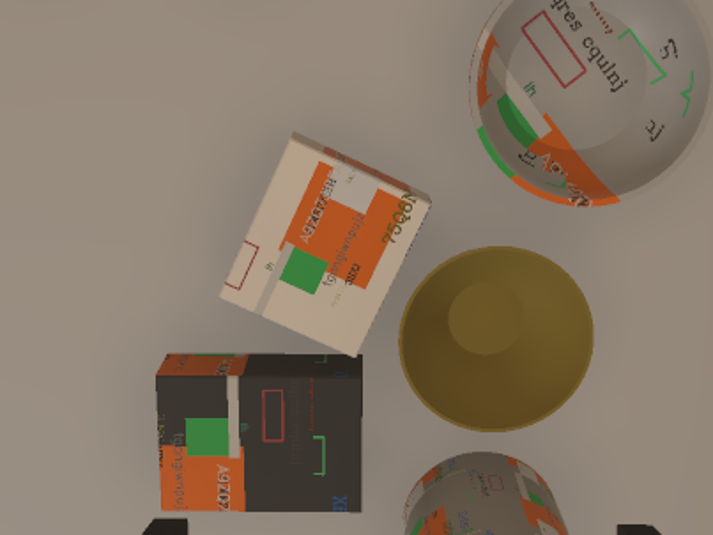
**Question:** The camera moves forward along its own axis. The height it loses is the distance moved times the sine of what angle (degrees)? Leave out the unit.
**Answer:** 76

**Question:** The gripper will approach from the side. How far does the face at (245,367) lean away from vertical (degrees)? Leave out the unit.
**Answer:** 1

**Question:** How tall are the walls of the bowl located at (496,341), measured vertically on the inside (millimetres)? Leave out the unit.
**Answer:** 34

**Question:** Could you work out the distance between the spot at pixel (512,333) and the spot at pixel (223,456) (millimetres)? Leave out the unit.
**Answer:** 140

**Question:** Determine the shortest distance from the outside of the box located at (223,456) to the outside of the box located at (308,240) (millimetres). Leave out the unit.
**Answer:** 6

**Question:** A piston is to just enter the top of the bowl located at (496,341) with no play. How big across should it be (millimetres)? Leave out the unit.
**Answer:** 79

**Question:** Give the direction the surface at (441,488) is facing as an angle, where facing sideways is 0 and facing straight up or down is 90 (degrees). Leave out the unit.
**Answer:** 0

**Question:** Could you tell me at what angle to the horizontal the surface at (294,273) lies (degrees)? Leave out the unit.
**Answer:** 0

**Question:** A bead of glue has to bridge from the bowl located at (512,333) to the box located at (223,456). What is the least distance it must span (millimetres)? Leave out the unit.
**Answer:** 18

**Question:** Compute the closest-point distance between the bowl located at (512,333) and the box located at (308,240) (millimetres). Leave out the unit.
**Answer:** 10

